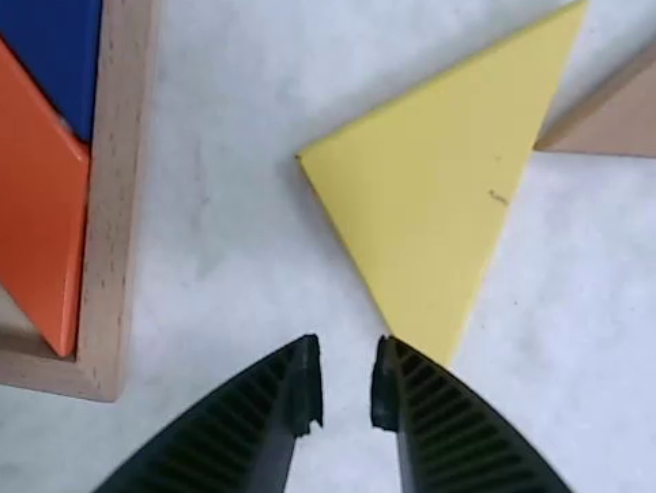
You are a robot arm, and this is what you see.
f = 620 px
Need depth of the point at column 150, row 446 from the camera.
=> Around 92 millimeters.
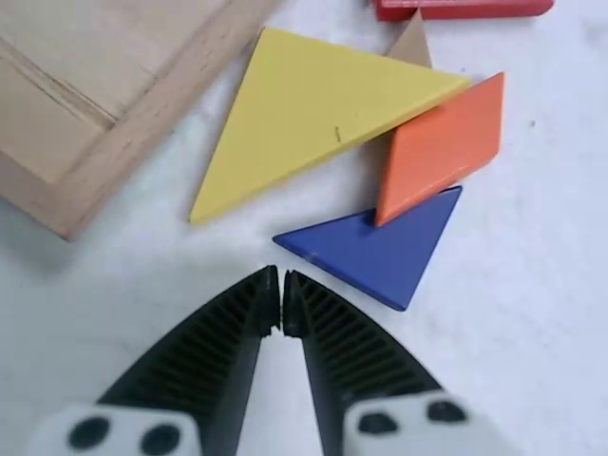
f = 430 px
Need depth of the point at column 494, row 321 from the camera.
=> Around 153 millimeters.
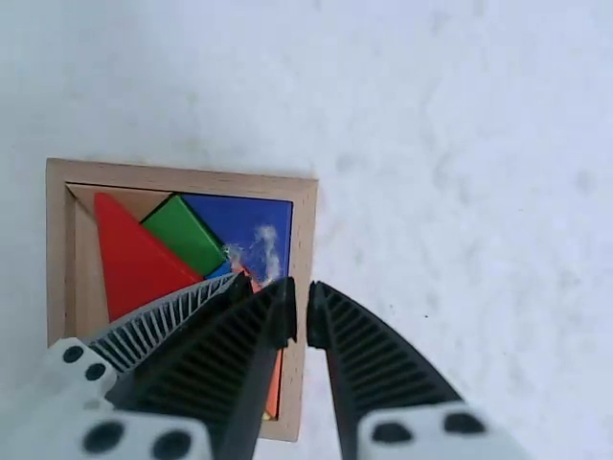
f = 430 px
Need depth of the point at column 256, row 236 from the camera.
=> Around 192 millimeters.
